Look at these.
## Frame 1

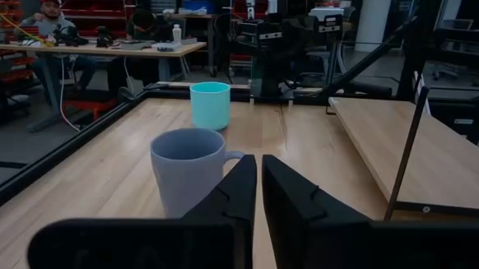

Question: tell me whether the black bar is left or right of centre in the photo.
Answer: right

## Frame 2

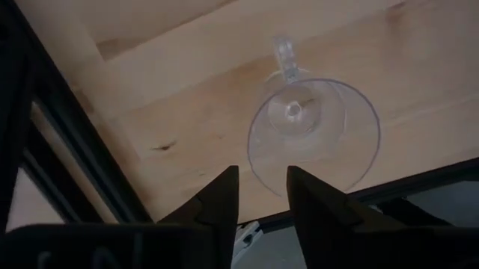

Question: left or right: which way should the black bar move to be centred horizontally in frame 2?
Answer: right

